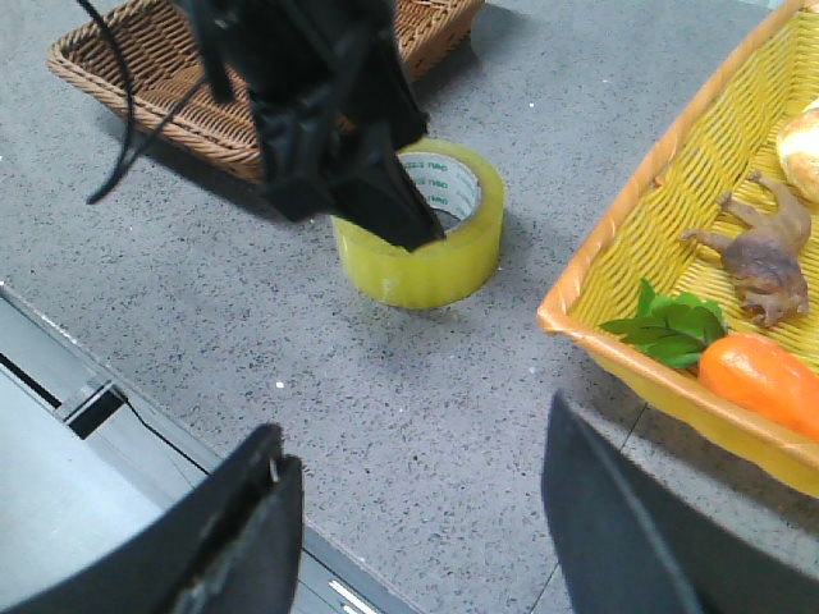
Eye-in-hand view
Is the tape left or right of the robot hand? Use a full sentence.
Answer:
Relative to the end effector, the tape falls on the right.
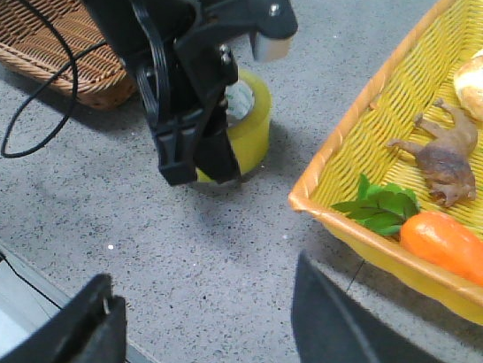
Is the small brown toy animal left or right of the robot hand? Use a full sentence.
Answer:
Relative to the end effector, the small brown toy animal falls on the right.
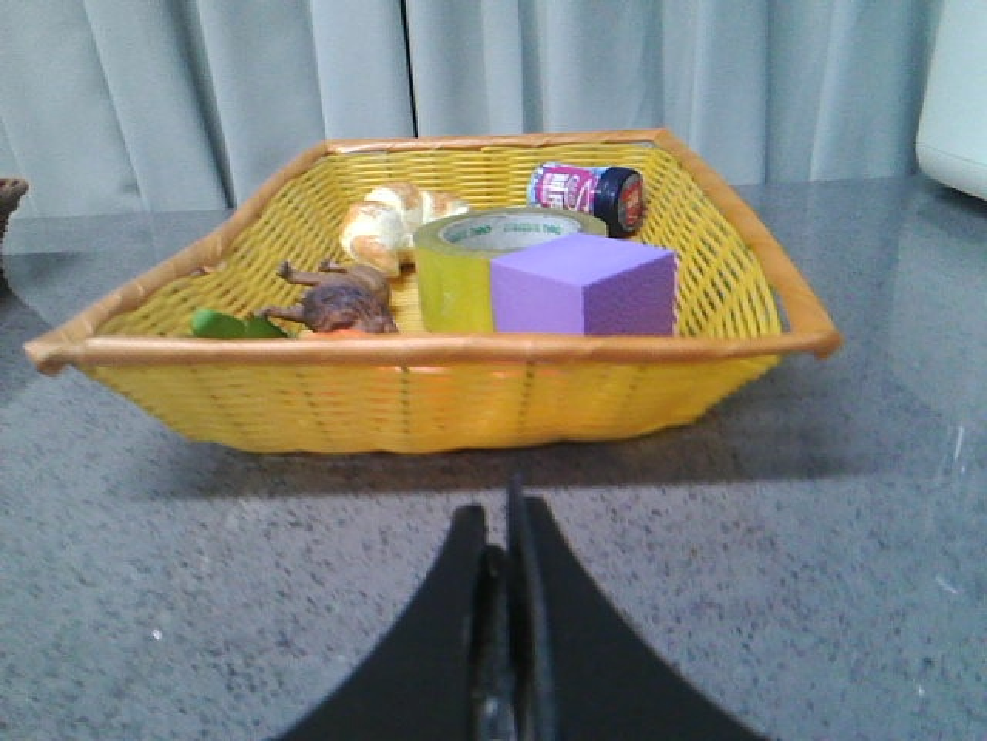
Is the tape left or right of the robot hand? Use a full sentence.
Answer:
Relative to the end effector, the tape falls on the left.
